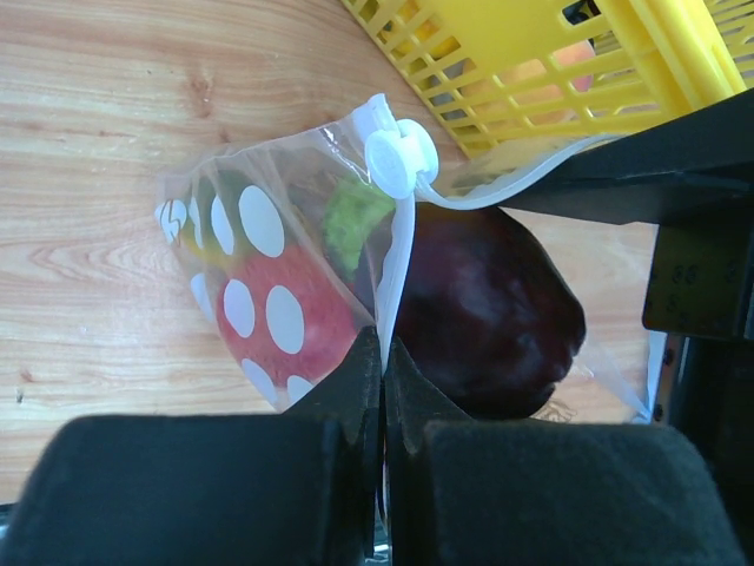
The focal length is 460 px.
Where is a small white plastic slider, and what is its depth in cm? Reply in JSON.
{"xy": [398, 156], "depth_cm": 10.6}
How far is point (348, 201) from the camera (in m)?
0.13
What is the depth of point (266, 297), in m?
0.19
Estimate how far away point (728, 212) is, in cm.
13.2
